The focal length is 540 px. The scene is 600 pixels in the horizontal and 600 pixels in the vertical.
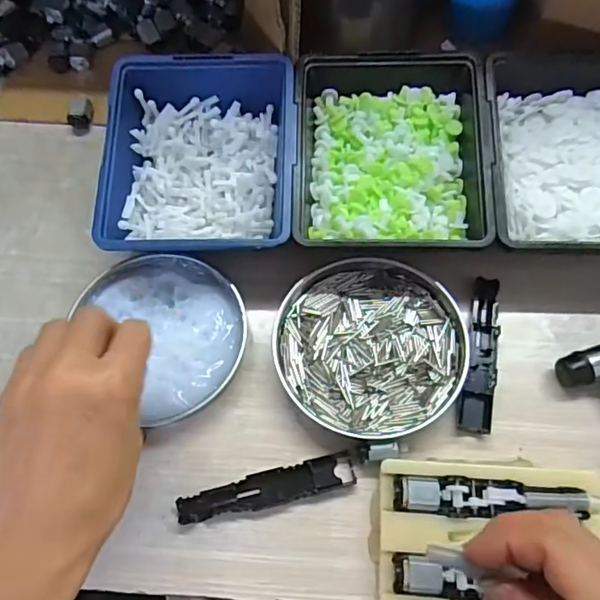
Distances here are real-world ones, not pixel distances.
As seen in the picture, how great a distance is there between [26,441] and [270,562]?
0.584ft

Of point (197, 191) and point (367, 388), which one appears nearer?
point (367, 388)

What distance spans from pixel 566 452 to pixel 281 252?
25.5 centimetres

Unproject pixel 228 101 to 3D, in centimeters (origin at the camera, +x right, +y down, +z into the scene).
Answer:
(-6.1, -16.9, 46.2)

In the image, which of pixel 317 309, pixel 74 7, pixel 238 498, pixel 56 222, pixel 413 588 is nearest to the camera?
pixel 413 588

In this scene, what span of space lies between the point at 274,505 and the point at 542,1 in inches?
18.28

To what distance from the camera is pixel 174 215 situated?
0.433m

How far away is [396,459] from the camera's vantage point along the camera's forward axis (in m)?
0.352

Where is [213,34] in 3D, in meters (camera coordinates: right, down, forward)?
(-0.087, -0.266, 0.543)

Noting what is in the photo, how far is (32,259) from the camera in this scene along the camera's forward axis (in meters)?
0.457

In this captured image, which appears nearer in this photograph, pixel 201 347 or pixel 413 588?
pixel 413 588

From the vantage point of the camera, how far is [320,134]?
0.444 metres

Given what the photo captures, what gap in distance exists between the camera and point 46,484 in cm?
24.8

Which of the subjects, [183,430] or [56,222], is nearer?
[183,430]

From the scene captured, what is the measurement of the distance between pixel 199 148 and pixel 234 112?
1.68 inches

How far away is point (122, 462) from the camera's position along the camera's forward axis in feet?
0.866

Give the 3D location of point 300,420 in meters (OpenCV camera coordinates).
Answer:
(0.000, 0.087, 0.389)

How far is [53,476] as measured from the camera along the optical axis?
0.249 meters

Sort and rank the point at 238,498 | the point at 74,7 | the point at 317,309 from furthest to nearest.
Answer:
1. the point at 74,7
2. the point at 317,309
3. the point at 238,498

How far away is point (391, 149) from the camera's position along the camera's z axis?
1.425 feet

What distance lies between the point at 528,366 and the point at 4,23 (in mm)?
567

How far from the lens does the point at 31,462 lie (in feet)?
0.827

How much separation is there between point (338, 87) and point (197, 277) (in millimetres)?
200
